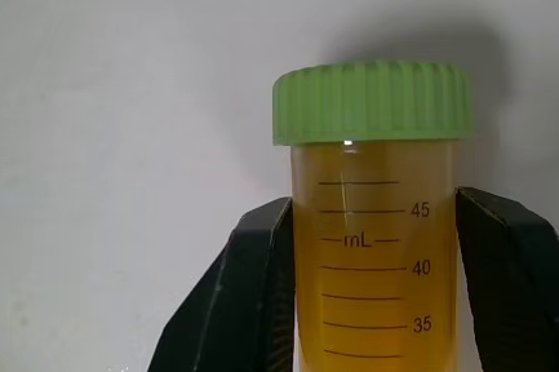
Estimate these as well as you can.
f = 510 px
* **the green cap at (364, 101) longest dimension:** 3.3 cm
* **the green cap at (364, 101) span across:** 1.2 cm
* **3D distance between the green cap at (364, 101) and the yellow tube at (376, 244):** 2.4 cm
